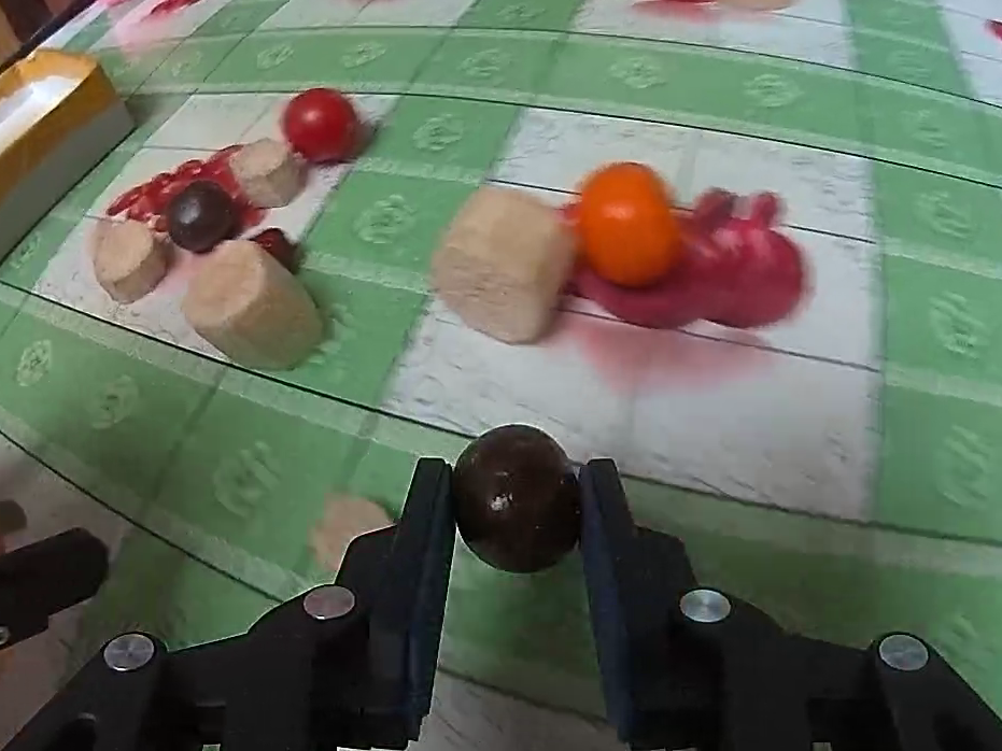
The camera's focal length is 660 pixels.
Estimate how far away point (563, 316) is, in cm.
19.4
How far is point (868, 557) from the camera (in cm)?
13.6
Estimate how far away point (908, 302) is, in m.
0.18
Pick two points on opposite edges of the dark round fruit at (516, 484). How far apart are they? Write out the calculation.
Physical size ≈ 2.7 cm
Endpoints: (516, 425), (516, 571)
Size in the image = 571 - 425 = 146 px
